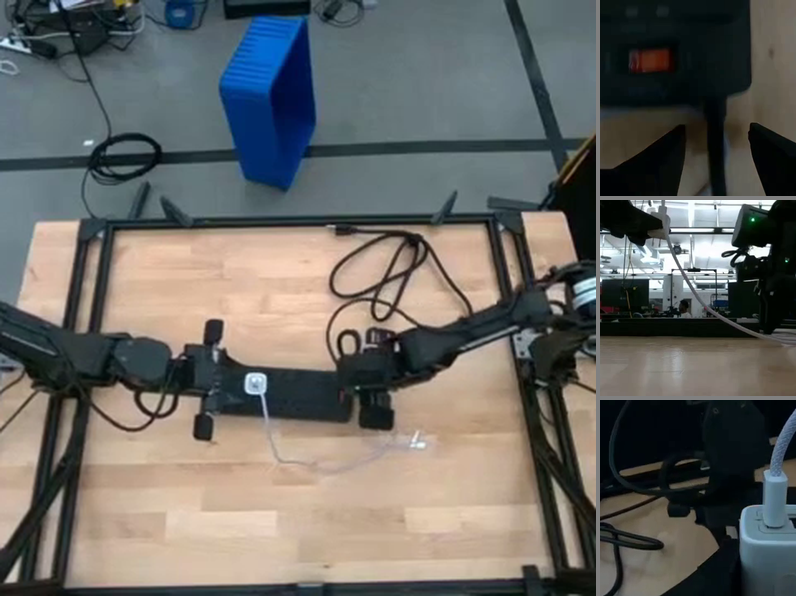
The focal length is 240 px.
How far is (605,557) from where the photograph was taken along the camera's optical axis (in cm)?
47.0

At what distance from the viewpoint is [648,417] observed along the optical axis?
1113 millimetres

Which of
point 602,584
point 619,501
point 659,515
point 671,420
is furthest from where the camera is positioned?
point 671,420

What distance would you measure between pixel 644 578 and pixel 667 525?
0.418ft

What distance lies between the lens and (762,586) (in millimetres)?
77

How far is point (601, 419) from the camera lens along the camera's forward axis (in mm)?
1173

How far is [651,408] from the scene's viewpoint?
3.566 feet

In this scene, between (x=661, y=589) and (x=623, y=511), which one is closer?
(x=661, y=589)

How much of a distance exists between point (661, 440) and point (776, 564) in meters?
1.129

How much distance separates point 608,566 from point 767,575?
41.9 cm

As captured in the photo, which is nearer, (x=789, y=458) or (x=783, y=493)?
(x=783, y=493)

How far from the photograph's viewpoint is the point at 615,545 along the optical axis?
19.04 inches

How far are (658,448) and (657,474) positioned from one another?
1.682 ft

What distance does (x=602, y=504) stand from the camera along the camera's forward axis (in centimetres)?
66.0

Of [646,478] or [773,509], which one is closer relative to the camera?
[773,509]

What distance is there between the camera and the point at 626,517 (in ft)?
1.863

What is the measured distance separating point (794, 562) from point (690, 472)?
1.907 feet

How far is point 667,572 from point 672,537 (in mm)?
84

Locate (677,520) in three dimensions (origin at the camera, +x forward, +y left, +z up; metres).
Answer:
(0.499, 0.038, -0.045)

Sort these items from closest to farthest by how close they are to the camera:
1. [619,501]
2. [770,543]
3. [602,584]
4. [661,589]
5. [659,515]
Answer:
[770,543] < [661,589] < [602,584] < [659,515] < [619,501]

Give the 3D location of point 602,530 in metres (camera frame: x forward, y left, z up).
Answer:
(0.531, 0.184, -0.065)

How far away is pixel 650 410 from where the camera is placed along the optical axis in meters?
1.092

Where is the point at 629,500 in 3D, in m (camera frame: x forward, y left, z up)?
(0.635, 0.160, -0.007)
